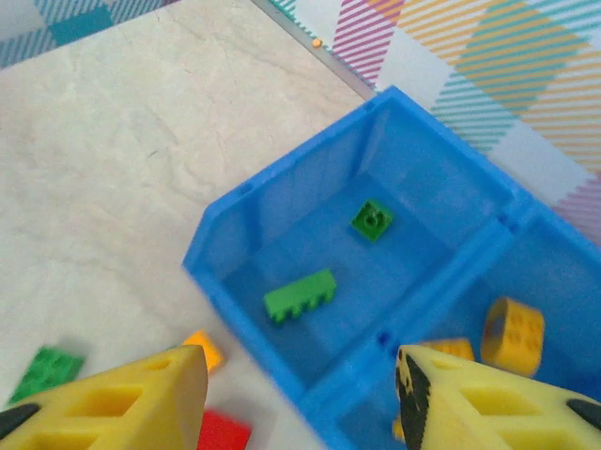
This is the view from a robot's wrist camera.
nearest fingertip candidate the green brick near <372, 219> vs the green lego near <314, 290>: green lego
closest to fingertips between the yellow-orange lego near <514, 328> and the blue tray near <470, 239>: blue tray
